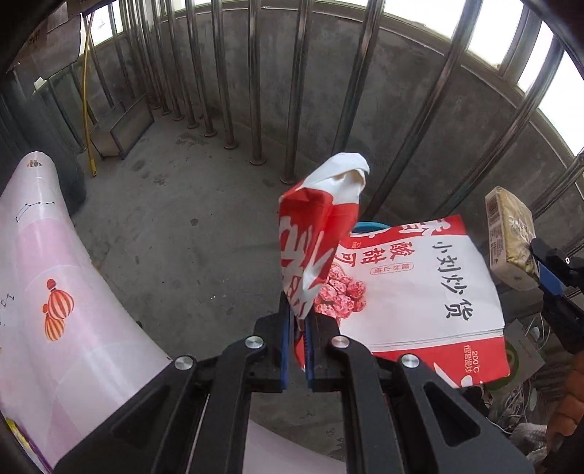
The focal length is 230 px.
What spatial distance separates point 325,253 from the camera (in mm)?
82

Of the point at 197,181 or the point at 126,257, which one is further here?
the point at 197,181

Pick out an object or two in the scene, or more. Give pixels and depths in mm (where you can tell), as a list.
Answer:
- concrete floor [189,219]: 673 mm
- table [54,277]
- gold packet [511,240]
- red bag [310,233]

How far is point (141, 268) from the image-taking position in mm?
593

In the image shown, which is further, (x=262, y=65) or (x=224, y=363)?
(x=262, y=65)

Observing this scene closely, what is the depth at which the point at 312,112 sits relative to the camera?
60.4 centimetres

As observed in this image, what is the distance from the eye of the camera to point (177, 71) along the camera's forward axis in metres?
0.63

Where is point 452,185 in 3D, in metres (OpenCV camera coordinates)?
(0.428, -0.160, 0.471)

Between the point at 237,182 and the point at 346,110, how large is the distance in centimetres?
46.0

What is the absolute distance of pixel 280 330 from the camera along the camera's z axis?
0.279ft

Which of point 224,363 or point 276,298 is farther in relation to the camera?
point 276,298

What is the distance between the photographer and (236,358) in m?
0.07

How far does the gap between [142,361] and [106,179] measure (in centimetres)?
102.7

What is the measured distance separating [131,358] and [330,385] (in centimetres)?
16.3

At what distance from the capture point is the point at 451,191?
1.588ft

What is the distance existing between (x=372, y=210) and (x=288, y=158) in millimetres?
299

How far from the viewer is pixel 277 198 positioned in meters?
0.72

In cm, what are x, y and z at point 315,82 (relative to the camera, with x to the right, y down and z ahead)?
(6.8, -45.7, 51.0)
